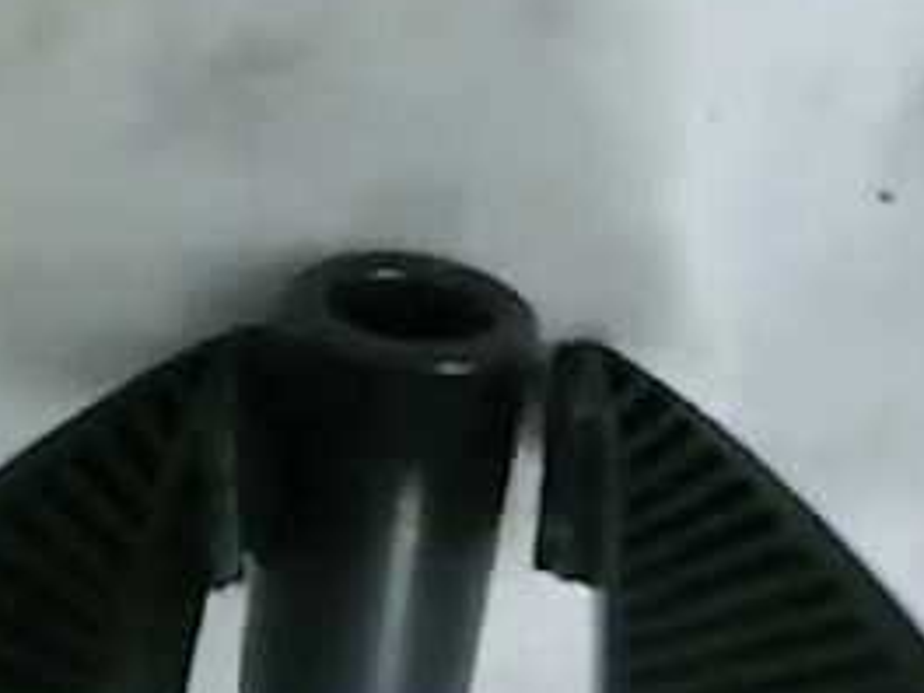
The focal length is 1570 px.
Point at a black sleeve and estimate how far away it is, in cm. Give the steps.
Position in the image: (372, 586)
Opposite edges: (236, 480), (495, 540)
Span in pixels = √((495 - 236)² + (540 - 480)²) = 266 px
Physical span ≈ 2.1 cm
Depth = focal length × physical span / span in pixels = 1570 × 2.1 / 266 = 12.4 cm
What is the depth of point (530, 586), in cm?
14.6
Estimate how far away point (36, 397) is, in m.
0.136
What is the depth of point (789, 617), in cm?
9.5
